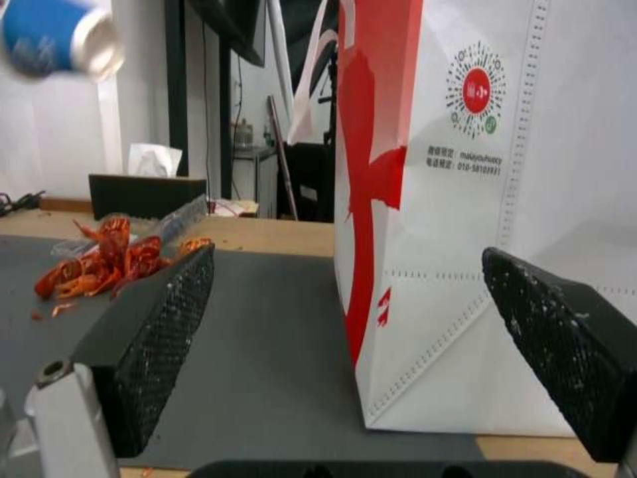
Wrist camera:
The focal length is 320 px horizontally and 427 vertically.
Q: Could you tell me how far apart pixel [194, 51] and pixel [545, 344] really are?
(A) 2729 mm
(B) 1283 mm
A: B
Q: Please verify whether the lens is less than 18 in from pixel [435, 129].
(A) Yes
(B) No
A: A
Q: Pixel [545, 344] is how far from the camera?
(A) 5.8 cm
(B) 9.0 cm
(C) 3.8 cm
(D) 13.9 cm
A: B
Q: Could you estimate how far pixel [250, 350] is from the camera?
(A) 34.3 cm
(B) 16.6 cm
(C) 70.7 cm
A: A
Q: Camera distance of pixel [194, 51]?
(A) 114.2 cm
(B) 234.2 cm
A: A
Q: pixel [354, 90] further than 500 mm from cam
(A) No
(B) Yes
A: A
